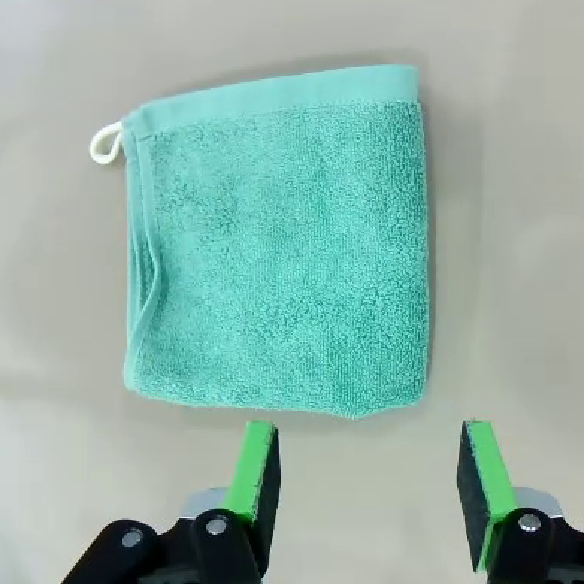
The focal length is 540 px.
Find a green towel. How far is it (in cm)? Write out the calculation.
Location: (280, 190)
Edge pixels: (274, 79), (276, 409)
Apparent size = √((276 - 274)² + (409 - 79)²) = 330 px
Real size ≈ 17.9 cm
Distance from the camera = focal length · real size / apparent size = 540 · 17.9 / 330 = 29.3 cm
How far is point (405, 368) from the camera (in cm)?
28.3
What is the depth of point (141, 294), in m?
0.307
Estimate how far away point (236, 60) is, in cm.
28.5
